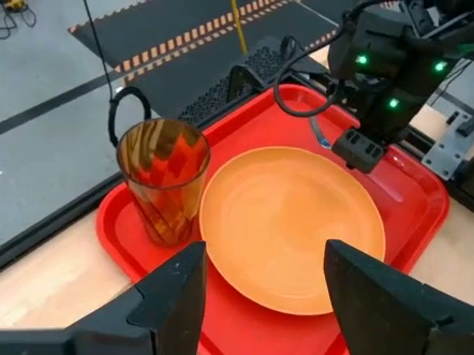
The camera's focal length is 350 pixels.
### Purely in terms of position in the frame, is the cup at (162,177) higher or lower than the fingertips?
Higher.

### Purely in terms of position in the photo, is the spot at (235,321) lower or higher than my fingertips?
Lower.

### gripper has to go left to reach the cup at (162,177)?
Yes.

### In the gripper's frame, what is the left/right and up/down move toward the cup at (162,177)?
9.4 centimetres left, 6.0 centimetres down.

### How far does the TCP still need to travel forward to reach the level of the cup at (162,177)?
28.4 centimetres.

